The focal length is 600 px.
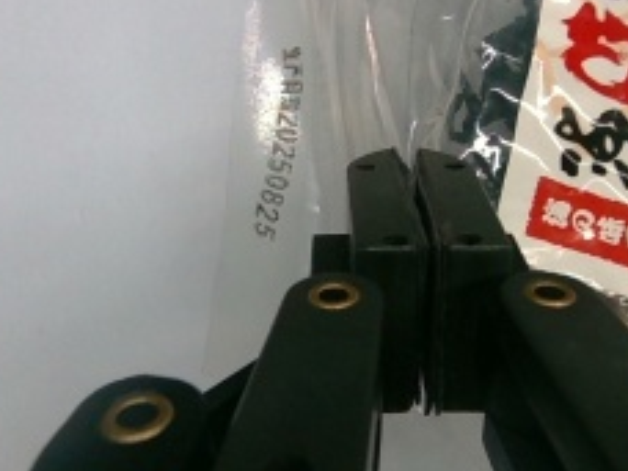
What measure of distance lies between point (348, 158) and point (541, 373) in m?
0.09

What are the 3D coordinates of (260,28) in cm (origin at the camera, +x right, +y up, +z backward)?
(-1.5, 5.8, -17.0)

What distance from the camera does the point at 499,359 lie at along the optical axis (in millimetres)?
78

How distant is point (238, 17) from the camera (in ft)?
0.56

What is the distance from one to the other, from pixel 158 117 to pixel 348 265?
0.08 m

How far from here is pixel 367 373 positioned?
0.06m

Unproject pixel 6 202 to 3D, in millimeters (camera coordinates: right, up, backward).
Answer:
(-70, 8, -143)

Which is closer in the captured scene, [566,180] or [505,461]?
[505,461]

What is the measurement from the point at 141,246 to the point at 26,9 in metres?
0.08

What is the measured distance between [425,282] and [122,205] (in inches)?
3.32

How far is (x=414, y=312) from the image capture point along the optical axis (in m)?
0.08

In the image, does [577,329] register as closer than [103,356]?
Yes

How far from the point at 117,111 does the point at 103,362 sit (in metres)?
0.06

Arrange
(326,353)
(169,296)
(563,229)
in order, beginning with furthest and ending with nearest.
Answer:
(169,296)
(563,229)
(326,353)

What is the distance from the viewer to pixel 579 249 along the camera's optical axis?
108 millimetres

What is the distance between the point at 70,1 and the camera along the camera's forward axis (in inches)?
6.74

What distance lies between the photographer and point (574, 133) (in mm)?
120

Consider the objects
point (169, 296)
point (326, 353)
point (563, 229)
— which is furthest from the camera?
point (169, 296)

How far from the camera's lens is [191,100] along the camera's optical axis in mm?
158

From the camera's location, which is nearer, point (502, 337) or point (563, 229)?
point (502, 337)

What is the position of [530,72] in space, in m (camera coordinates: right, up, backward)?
(0.049, 0.036, -0.130)

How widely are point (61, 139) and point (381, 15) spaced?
89 millimetres

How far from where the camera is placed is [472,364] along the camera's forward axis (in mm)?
85
